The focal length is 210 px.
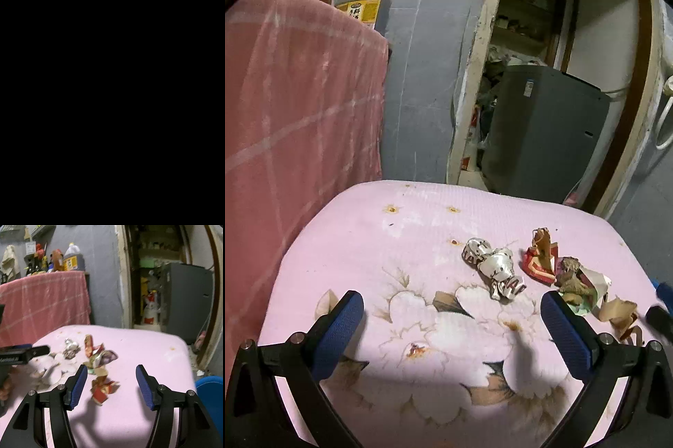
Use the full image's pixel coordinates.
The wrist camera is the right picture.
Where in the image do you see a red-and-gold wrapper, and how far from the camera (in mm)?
(539, 259), 189 mm

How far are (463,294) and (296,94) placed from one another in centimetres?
23.8

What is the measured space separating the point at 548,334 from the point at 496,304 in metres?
0.05

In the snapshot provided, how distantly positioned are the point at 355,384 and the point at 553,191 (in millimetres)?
1285

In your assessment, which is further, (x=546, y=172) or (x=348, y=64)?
(x=546, y=172)

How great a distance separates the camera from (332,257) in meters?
0.16

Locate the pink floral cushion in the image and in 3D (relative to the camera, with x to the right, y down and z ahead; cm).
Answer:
(394, 241), at (-4.9, 1.6, 18.5)

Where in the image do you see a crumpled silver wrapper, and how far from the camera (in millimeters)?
(494, 269), 167 millimeters

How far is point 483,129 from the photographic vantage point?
1.46 meters

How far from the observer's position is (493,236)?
22.6cm

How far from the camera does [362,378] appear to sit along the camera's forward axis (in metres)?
0.09

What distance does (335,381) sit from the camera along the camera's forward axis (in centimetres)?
8.3

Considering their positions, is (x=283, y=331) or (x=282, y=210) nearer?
(x=283, y=331)

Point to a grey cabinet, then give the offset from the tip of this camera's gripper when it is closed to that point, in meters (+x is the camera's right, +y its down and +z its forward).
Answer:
[542, 135], offset (0.463, -0.489, 0.787)

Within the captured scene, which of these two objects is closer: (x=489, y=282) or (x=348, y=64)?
(x=489, y=282)

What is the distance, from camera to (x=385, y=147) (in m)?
0.57

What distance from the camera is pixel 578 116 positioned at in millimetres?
852

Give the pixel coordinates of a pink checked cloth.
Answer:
[259, 138]

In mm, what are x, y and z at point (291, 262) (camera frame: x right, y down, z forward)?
(-140, 33, 148)

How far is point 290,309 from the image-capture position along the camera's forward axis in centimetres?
11.3

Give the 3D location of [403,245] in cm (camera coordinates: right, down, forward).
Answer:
(-4.1, 1.9, 18.4)

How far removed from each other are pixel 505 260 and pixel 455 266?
0.141 feet
